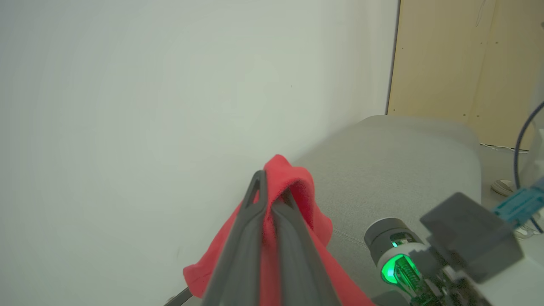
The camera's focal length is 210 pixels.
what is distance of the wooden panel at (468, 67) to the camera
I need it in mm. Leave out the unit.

1477

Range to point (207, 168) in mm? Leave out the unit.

605

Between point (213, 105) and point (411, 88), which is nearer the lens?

point (213, 105)

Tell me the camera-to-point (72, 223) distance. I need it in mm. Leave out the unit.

395

